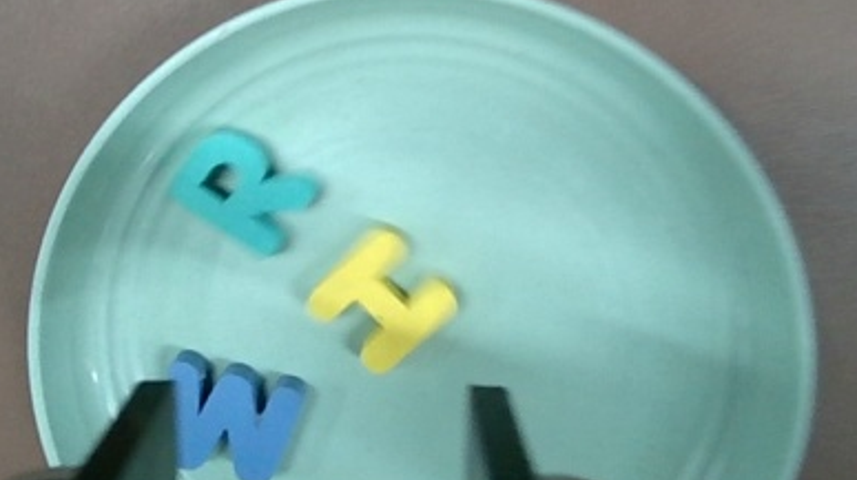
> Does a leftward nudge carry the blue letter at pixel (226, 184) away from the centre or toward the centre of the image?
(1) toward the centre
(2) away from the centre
2
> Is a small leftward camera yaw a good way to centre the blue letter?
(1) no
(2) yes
2
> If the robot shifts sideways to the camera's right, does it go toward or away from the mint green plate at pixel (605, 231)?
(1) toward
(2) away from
1
